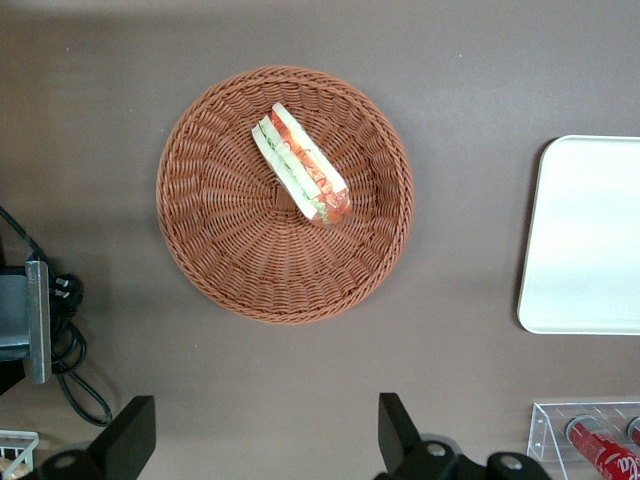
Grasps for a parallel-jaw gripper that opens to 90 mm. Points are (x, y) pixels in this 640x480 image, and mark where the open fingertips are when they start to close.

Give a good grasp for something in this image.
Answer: [[285, 203], [333, 153]]

